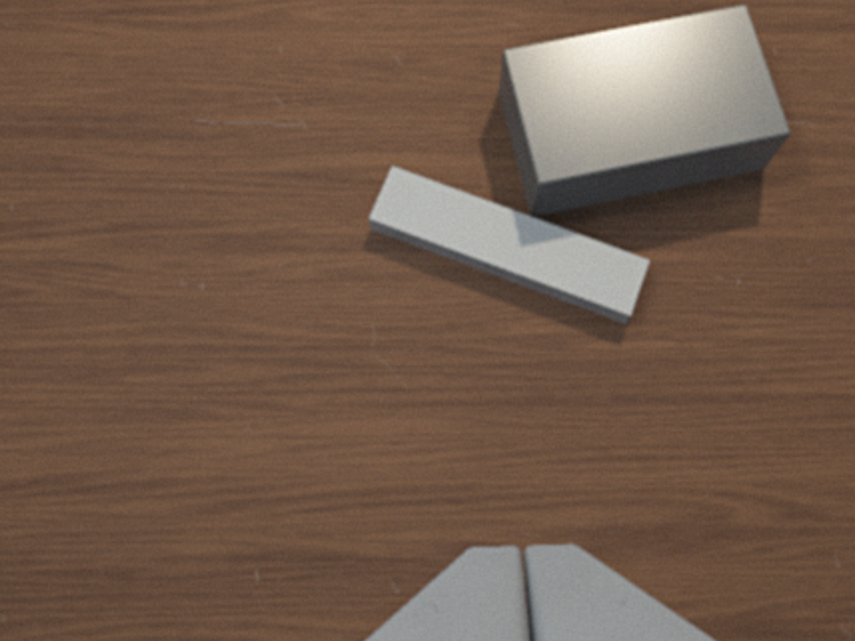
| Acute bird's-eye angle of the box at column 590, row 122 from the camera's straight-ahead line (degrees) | 81° |
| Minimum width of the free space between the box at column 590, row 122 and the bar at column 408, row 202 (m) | 0.005 m |
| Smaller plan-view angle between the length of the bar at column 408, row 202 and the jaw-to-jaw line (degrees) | 22° |
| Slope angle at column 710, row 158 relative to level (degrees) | 89° |
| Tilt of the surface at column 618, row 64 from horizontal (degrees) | 0° |
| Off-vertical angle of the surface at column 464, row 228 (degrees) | 90° |
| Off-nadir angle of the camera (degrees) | 14° |
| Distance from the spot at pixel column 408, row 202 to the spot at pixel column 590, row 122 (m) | 0.094 m |
